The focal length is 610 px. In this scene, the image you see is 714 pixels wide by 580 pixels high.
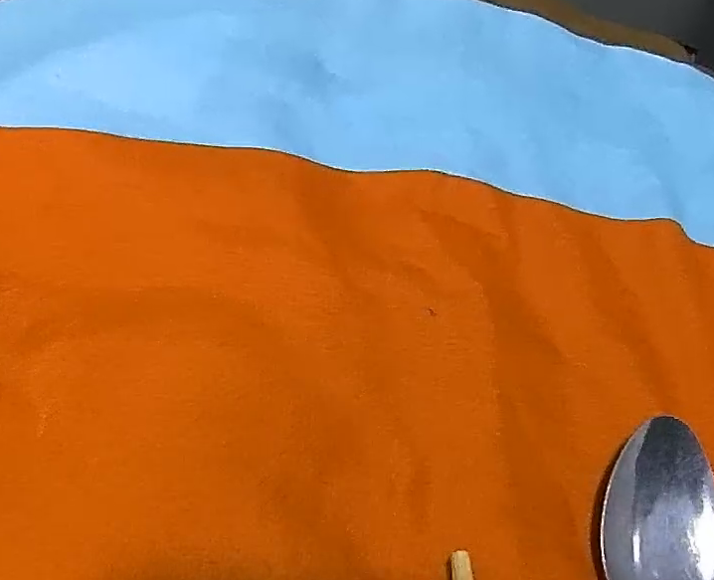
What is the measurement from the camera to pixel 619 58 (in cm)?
29.8

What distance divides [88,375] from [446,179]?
127 millimetres

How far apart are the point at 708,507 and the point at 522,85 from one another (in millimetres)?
196

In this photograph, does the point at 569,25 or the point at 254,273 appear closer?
the point at 254,273

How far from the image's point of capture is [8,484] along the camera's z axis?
0.364 feet

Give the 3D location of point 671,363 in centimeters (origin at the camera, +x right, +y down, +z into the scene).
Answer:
(9.5, 1.9, 16.9)

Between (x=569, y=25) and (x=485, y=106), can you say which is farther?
(x=569, y=25)

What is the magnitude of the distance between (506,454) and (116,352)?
95 millimetres

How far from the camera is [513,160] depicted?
8.62 inches

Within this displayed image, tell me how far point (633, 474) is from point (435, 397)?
0.168ft

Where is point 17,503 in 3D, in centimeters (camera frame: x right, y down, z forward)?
(-7.3, 3.8, 10.9)

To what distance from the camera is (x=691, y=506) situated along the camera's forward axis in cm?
12.3

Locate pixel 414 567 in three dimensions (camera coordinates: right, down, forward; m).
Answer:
(0.011, 0.055, 0.113)

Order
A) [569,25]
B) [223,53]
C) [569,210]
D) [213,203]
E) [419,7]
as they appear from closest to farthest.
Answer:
[213,203] → [569,210] → [223,53] → [419,7] → [569,25]

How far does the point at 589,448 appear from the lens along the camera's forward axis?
141 millimetres

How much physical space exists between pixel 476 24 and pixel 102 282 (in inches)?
8.61

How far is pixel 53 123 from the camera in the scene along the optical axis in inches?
7.25

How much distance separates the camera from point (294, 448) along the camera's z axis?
12.7 centimetres

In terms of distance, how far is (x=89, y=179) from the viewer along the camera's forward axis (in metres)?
0.172

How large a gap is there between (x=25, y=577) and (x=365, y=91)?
0.197m

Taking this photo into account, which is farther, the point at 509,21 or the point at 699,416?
the point at 509,21

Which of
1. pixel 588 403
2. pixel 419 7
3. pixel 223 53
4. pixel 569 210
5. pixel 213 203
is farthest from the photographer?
pixel 419 7

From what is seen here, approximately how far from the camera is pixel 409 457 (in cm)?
13.0
